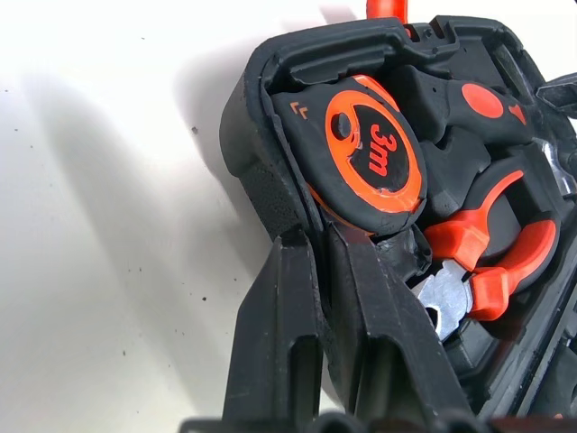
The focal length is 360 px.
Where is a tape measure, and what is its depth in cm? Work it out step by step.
Pixel: (355, 148)
Edges: (327, 85), (393, 232)
Span in the image = √((393 − 327)² + (232 − 85)²) = 161 px
True span ≈ 5.0 cm
Depth = focal length × true span ÷ span in the image = 360 × 5.0 ÷ 161 = 11.2 cm
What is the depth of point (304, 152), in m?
0.098
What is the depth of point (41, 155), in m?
0.096
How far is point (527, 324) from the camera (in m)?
0.135
